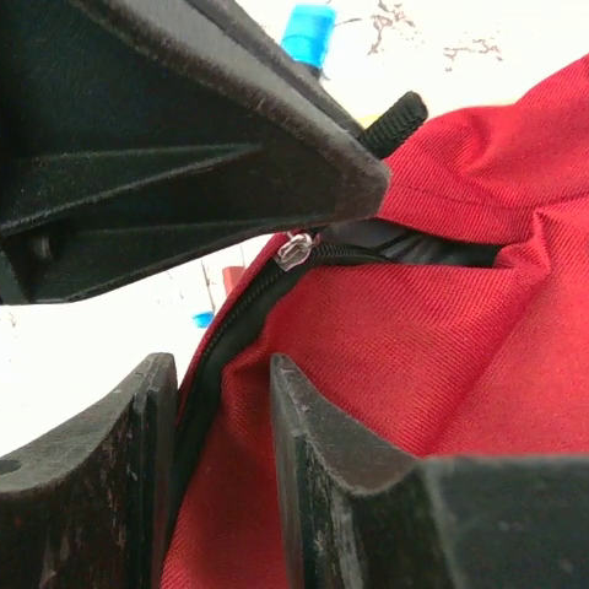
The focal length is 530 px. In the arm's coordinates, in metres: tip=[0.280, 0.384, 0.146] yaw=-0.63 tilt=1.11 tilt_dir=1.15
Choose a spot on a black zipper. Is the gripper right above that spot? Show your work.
Black zipper: pixel (238, 330)
Going straight down, the gripper lands at: (233, 367)
Error right in the image ≈ 0.002 m
Error up in the image ≈ 0.011 m
Image right, in the arm's axes = (cos(yaw), sin(yaw)) = (cos(-0.63), sin(-0.63)) = (0.808, -0.589)
Image up, in the arm's axes = (-sin(yaw), cos(yaw)) = (0.589, 0.808)
Move = error right × image right + error up × image up = 0.002 × (0.808, -0.589) + 0.011 × (0.589, 0.808) = (0.008, 0.008) m
Goal = tip + move = (0.280, 0.384) + (0.008, 0.008) = (0.288, 0.392) m
Distance to move = √(0.008² + 0.008²) = 0.011 m
Lined up (within 0.02 m)? 0.011 < 0.02, so yes
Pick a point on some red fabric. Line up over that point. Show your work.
Red fabric: pixel (571, 350)
Going straight down, the gripper lands at: (233, 367)
Error right in the image ≈ 0.095 m
Error up in the image ≈ 0.005 m
Image right, in the arm's axes = (cos(yaw), sin(yaw)) = (cos(-0.63), sin(-0.63)) = (0.808, -0.589)
Image up, in the arm's axes = (-sin(yaw), cos(yaw)) = (0.589, 0.808)
Move = error right × image right + error up × image up = 0.095 × (0.808, -0.589) + 0.005 × (0.589, 0.808) = (0.080, -0.052) m
Goal = tip + move = (0.280, 0.384) + (0.080, -0.052) = (0.360, 0.332) m
Distance to move = √(0.080² + (-0.052)²) = 0.095 m
Lined up before the move (within 0.02 m)? 0.095 ≥ 0.02, so no
